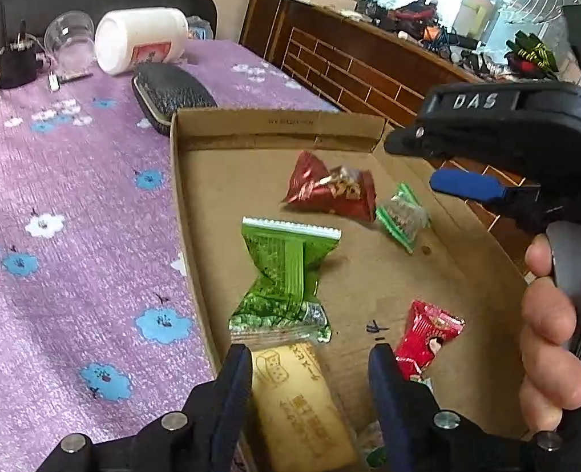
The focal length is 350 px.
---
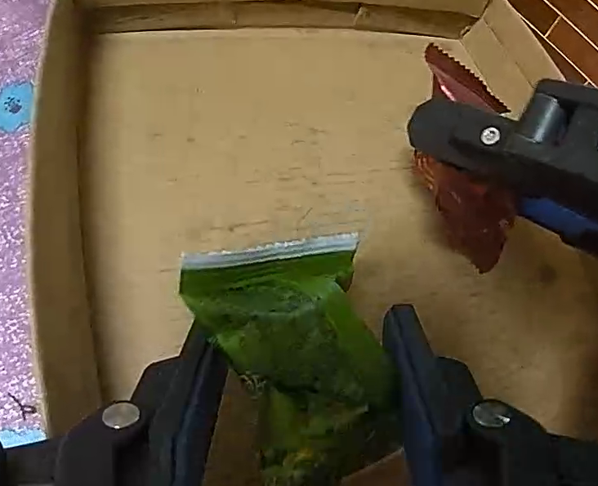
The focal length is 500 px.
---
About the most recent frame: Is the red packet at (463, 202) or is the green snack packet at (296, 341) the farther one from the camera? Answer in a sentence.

It's the red packet.

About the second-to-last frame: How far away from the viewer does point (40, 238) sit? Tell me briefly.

Around 182 mm.

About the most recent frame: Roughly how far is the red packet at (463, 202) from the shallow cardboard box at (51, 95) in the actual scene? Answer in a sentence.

My estimate is 136 mm.

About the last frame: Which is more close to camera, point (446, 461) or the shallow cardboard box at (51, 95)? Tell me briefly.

Point (446, 461), by the look of it.

